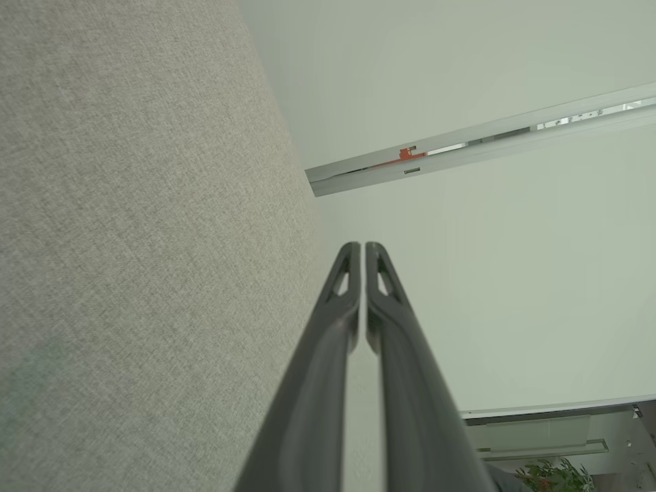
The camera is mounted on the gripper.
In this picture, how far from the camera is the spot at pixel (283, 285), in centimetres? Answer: 30.6cm
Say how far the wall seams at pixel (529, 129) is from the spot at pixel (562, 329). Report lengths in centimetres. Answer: 60.6cm
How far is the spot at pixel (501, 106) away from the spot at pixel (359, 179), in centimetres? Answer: 32.4cm
